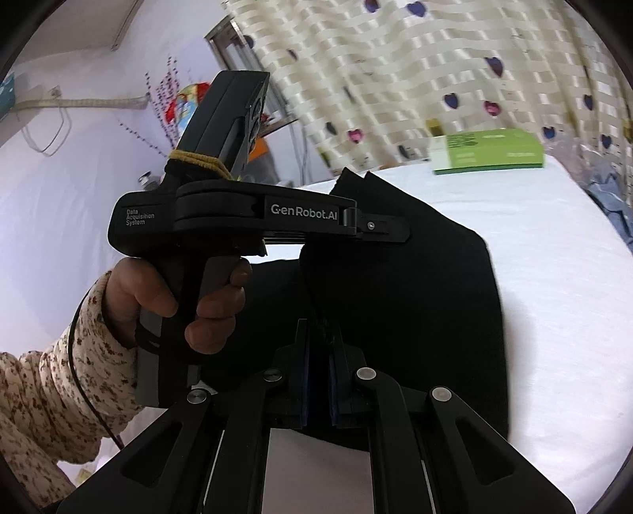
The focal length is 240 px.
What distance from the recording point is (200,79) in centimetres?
73.2

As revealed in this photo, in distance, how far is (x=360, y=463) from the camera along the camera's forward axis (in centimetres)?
12.2

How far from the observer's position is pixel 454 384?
10.0 centimetres

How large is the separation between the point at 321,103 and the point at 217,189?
0.642 metres

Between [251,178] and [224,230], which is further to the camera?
[251,178]

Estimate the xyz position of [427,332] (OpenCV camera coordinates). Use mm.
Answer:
(62, 37, 120)

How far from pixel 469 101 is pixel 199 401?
0.715 m

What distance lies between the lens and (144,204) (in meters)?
0.080

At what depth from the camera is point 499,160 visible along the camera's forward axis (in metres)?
0.310

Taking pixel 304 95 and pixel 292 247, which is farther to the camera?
pixel 304 95

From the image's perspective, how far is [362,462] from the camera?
123 mm

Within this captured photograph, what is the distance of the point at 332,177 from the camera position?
0.813 metres

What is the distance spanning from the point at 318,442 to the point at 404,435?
13.2 centimetres

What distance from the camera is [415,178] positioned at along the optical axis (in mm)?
420

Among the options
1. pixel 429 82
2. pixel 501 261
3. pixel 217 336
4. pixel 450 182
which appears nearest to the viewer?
pixel 217 336

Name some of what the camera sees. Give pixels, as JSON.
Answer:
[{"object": "pants", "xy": [415, 297]}, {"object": "table", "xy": [554, 277]}]

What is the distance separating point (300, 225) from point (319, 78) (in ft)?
2.311

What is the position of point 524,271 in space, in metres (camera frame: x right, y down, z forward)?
(0.203, 0.005, 0.171)
